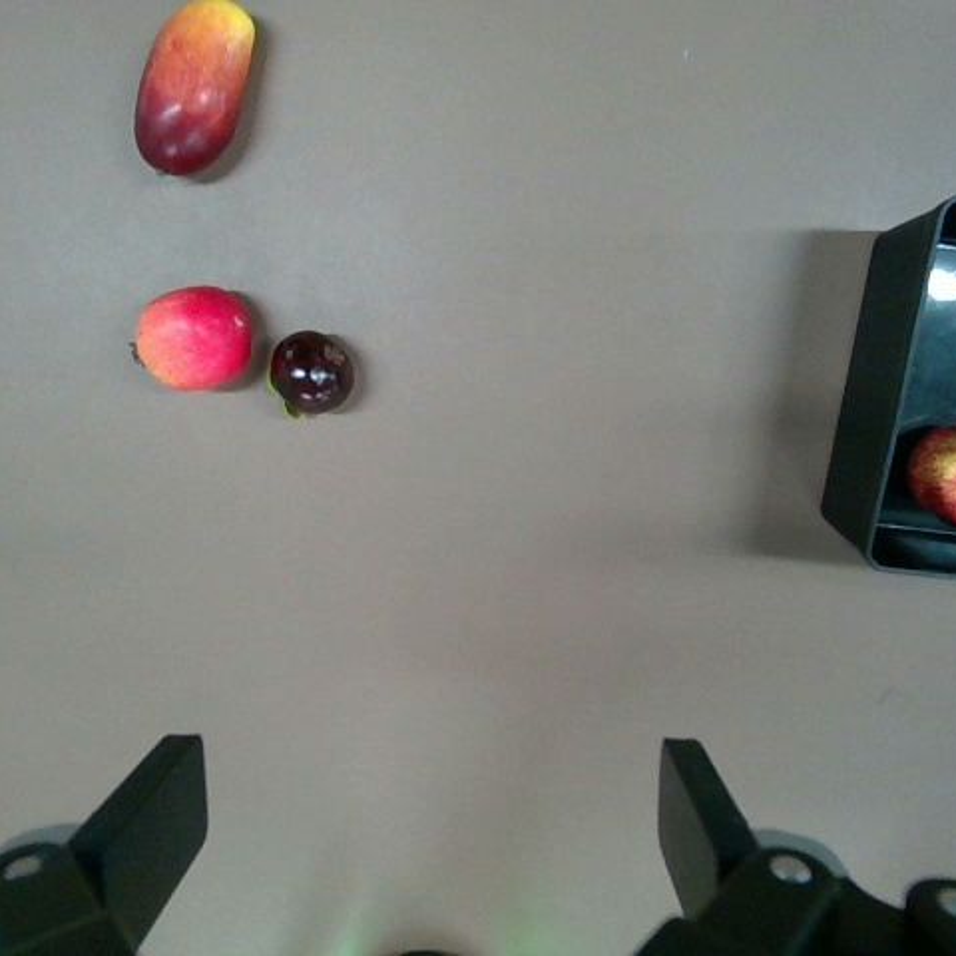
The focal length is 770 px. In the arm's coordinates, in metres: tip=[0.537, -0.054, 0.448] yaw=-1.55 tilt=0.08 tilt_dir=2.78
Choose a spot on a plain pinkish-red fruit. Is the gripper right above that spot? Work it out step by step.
Plain pinkish-red fruit: pixel (192, 343)
Spot straight below the gripper: (485, 469)
Offset right in the picture ≈ -0.200 m
Offset up in the picture ≈ 0.103 m
Picture right, in the arm's axes = (cos(yaw), sin(yaw)) = (cos(-1.55), sin(-1.55)) = (0.021, -1.000)
Picture up, in the arm's axes = (-sin(yaw), cos(yaw)) = (1.000, 0.021)
Move = offset right · picture right + offset up · picture up = -0.200 · (0.021, -1.000) + 0.103 · (1.000, 0.021) = (0.099, 0.202) m
Target = tip + move = (0.537, -0.054) + (0.099, 0.202) = (0.636, 0.148) m
Length of the move = √(0.099² + 0.202²) = 0.225 m
Lined up (within 0.02 m)? 0.225 ≥ 0.02, so no
